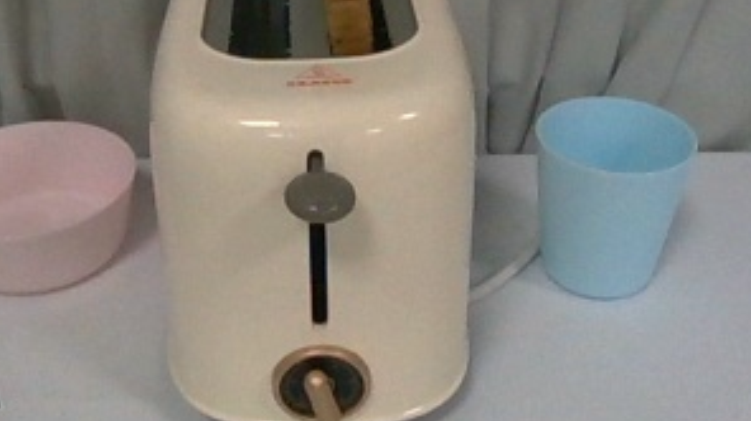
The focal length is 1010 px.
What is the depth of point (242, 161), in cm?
35.7
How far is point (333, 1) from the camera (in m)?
0.41
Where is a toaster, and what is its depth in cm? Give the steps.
Position in the image: (313, 171)
Edges: (153, 180), (470, 180)
Apparent span = 470 - 153 = 317 px
Actual span ≈ 11.8 cm
Depth = focal length * actual span / apparent span = 1010 * 11.8 / 317 = 37.6 cm
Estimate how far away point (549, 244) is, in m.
0.51
